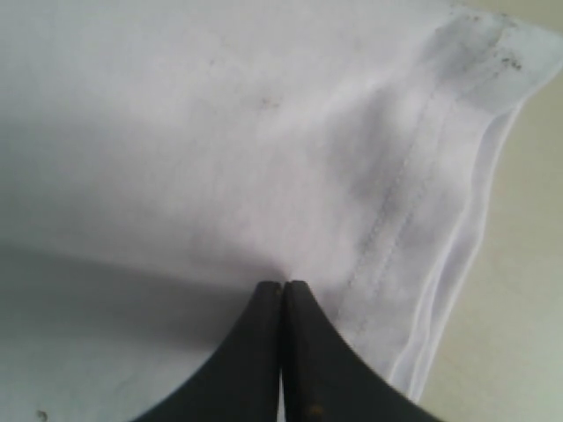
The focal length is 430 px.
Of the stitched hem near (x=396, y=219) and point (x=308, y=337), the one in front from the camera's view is point (x=308, y=337).
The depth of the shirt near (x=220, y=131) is 11 centimeters.
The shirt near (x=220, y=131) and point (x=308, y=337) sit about 6 centimeters from each other.
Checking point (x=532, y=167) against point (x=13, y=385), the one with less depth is point (x=13, y=385).
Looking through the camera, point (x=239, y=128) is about 12 centimeters away.
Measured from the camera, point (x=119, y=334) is 11 centimeters away.
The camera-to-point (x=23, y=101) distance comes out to 11 centimeters.
